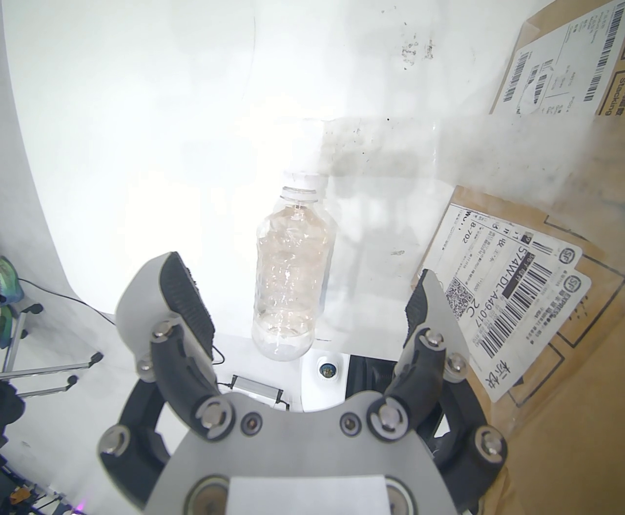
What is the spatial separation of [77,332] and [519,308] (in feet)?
6.27

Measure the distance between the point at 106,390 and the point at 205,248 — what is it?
190.0 cm

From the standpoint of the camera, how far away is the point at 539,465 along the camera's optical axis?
0.08 meters

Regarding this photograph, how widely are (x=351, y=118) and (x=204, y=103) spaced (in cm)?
12.9

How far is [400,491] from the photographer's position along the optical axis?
5.2cm

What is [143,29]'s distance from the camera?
17.9 cm

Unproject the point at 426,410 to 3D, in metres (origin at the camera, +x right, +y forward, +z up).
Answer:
(0.034, 0.062, -0.042)

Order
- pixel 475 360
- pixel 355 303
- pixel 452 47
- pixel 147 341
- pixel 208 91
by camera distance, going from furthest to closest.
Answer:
pixel 355 303 > pixel 208 91 > pixel 452 47 > pixel 475 360 > pixel 147 341

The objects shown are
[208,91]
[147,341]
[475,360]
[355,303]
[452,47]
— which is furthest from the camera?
[355,303]

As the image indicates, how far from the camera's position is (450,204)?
205 mm

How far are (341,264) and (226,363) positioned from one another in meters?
1.20

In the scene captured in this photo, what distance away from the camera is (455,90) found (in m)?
0.17

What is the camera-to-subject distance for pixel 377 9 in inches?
6.25

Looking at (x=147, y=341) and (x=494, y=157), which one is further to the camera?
(x=494, y=157)

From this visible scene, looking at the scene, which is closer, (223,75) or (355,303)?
(223,75)

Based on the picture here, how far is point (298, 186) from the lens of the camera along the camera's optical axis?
178 mm

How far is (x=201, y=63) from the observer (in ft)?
0.61

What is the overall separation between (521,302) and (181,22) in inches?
12.18

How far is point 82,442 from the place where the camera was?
1621 mm

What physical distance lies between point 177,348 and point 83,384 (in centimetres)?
217.2

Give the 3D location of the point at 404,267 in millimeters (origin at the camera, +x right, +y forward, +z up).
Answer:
(104, 242, -9)

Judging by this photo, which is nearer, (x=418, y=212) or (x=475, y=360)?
(x=475, y=360)

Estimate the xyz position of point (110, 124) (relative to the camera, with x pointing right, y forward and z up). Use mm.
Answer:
(-191, 217, 133)
